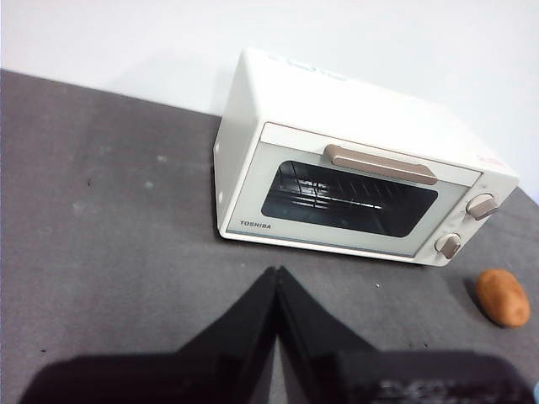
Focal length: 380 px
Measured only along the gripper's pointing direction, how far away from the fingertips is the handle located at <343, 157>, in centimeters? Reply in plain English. Along where the gripper points, the separation between its tips and the handle located at <343, 157> is 28.4 centimeters.
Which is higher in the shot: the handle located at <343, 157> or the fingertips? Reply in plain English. In the shot, the handle located at <343, 157> appears higher than the fingertips.
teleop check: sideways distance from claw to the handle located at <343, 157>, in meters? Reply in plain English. For the fingers to line up with the handle located at <343, 157>, the hand should shift 0.069 meters to the right.
